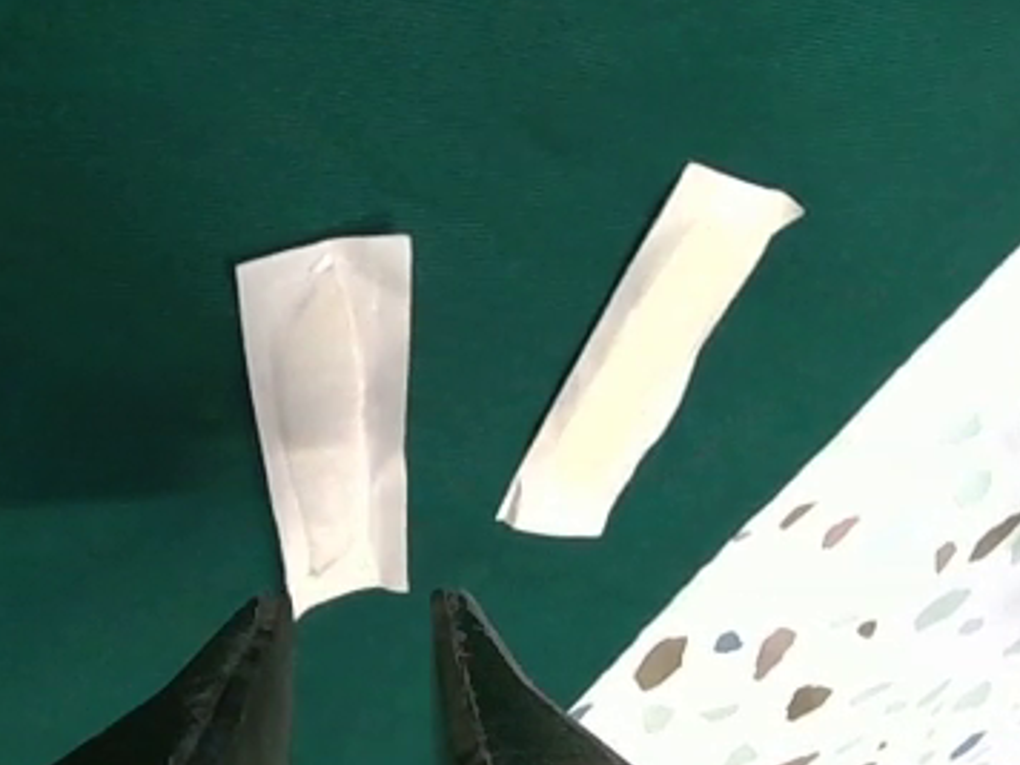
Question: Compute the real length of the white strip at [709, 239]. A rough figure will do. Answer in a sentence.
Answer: A ruler laid along the white strip at [709, 239] would read about 70mm.

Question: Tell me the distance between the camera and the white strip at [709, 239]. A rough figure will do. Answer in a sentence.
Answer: The camera is separated from the white strip at [709, 239] by 173mm.

